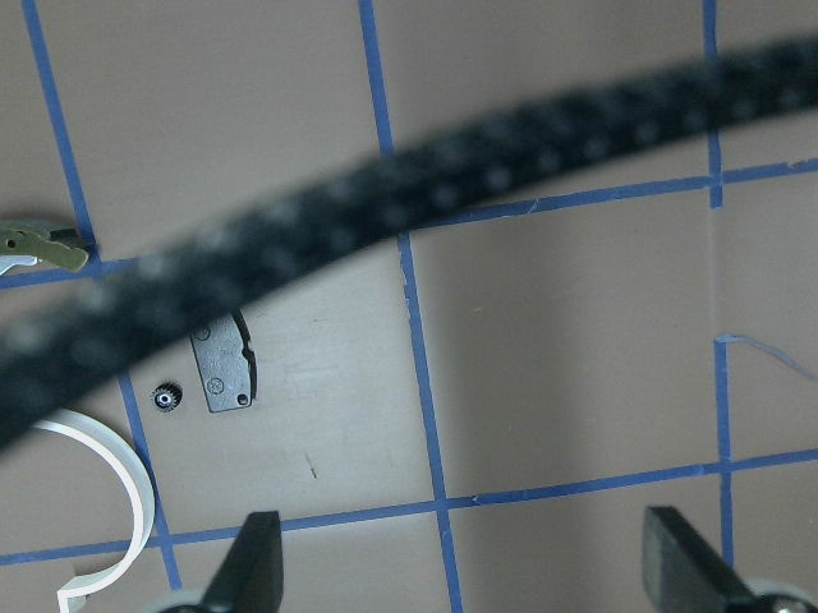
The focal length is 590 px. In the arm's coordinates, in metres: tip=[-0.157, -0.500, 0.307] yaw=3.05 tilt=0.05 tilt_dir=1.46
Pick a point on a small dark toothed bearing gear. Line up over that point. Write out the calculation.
Small dark toothed bearing gear: pixel (166, 396)
Going straight down, the gripper lands at: (431, 316)
Offset right in the picture ≈ -0.214 m
Offset up in the picture ≈ -0.060 m
Picture right, in the arm's axes = (cos(yaw), sin(yaw)) = (cos(3.05), sin(3.05)) = (-0.996, 0.091)
Picture up, in the arm's axes = (-sin(yaw), cos(yaw)) = (-0.091, -0.996)
Move = offset right · picture right + offset up · picture up = -0.214 · (-0.996, 0.091) + (-0.060) · (-0.091, -0.996) = (0.219, 0.040) m
New position = tip + move = (-0.157, -0.500) + (0.219, 0.040) = (0.062, -0.460) m
Length of the move = √(0.219² + 0.040²) = 0.223 m
Lined up before the move (within 0.02 m)? 0.223 ≥ 0.02, so no
